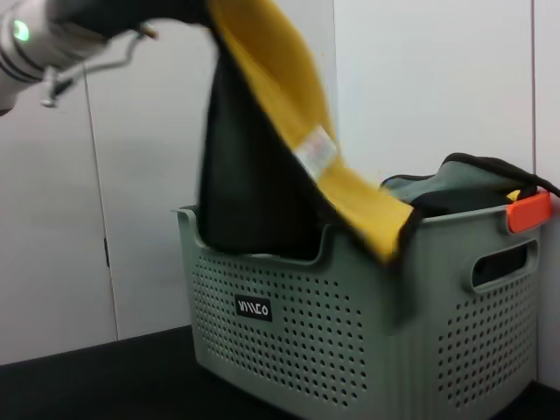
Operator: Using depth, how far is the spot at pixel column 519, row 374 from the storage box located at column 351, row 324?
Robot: 7.7 in
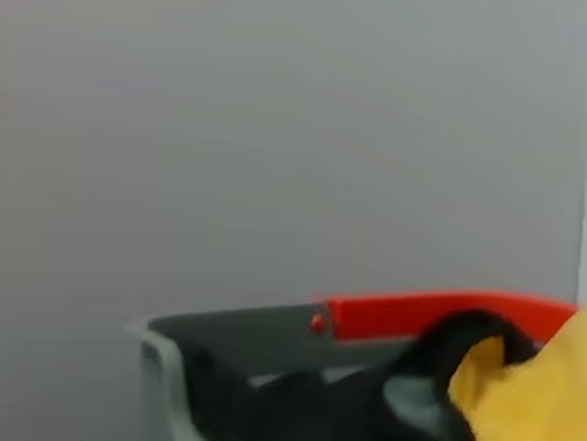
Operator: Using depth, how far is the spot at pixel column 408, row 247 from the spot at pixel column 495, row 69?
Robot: 5.1 in
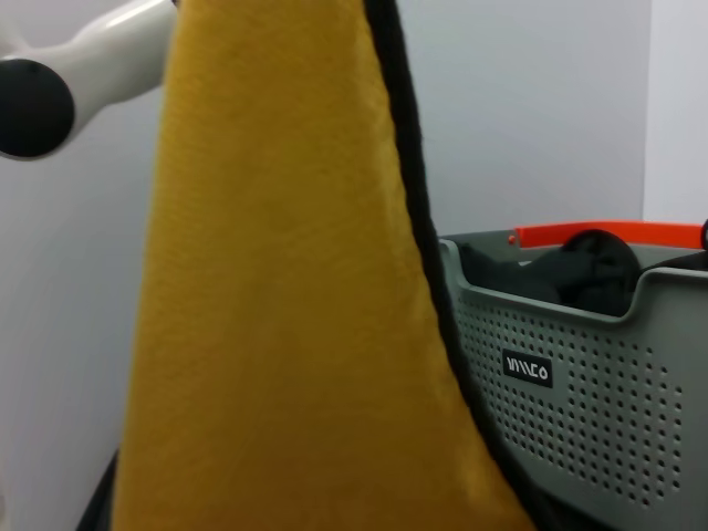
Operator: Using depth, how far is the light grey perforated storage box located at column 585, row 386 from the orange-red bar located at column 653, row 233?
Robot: 12.2 in
